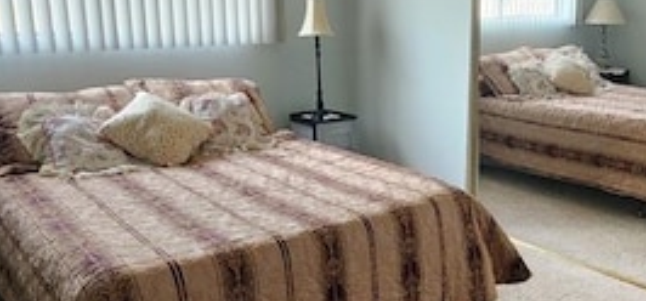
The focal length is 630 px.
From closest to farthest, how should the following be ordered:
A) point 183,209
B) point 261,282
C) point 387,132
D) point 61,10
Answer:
1. point 261,282
2. point 183,209
3. point 61,10
4. point 387,132

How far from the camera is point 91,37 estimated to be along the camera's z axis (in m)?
3.43

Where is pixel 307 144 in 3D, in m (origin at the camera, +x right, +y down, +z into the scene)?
(-0.07, -0.03, 3.24)

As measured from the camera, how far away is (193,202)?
7.80 feet

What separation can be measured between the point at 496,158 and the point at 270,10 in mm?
1641

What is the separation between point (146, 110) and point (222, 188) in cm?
70

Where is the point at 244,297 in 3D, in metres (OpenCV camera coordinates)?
(-0.22, 0.44, 1.91)

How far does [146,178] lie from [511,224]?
1.98 meters

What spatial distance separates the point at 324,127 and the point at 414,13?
3.04ft

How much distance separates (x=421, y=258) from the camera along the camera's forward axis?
2257 mm

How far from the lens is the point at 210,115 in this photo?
322 cm

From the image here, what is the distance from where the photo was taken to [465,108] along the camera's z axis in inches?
139

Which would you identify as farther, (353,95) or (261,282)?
(353,95)

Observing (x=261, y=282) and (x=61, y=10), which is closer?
(x=261, y=282)

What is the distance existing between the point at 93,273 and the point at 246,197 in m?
0.72

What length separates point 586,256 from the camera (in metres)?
3.06

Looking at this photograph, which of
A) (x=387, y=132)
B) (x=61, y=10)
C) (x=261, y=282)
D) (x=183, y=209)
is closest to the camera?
(x=261, y=282)

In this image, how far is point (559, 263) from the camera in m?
3.06

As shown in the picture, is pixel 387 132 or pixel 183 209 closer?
pixel 183 209

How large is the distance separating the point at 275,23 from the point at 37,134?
158 cm

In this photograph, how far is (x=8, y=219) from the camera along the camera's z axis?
7.89 feet

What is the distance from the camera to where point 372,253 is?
2.15 m

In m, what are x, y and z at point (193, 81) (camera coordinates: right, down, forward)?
(-0.70, -0.39, 3.62)
